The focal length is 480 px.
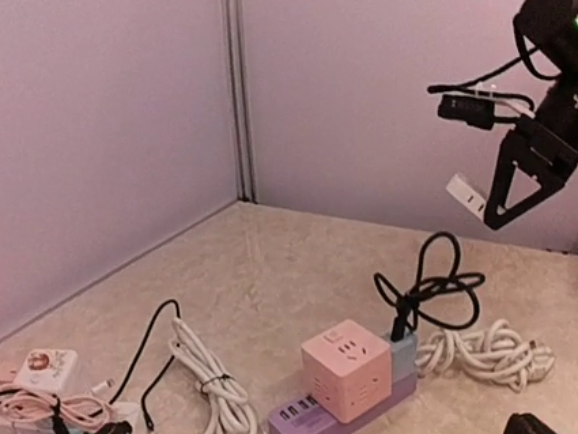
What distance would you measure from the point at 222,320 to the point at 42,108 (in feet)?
1.31

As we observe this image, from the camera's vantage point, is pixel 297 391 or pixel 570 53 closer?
pixel 570 53

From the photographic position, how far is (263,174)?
1077 mm

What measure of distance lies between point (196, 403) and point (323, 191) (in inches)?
24.09

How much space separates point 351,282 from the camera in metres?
0.68

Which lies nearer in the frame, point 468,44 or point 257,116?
point 468,44

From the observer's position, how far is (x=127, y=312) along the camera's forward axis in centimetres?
64.4

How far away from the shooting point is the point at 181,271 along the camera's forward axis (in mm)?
750

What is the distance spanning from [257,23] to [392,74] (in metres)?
0.31

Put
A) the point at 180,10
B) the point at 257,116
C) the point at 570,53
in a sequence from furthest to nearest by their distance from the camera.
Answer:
the point at 257,116
the point at 180,10
the point at 570,53

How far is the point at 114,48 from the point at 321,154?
1.506ft

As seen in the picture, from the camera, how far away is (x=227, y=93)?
3.277 ft

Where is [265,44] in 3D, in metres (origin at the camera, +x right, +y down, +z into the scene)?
(-0.050, -0.356, 0.950)

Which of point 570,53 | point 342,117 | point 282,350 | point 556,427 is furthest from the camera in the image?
point 342,117

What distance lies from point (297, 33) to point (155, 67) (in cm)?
28.7

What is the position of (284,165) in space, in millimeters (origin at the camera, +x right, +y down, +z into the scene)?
(-9, -111, 1033)

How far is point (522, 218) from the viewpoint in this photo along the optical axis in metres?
0.81

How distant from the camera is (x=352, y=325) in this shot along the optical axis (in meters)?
0.43

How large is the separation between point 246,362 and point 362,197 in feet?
1.68

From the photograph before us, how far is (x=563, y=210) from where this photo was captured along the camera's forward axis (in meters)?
0.76

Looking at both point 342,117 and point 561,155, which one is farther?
point 342,117

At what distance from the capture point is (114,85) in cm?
73.5

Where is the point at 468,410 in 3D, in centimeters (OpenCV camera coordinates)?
(17.7, 19.3, 42.9)
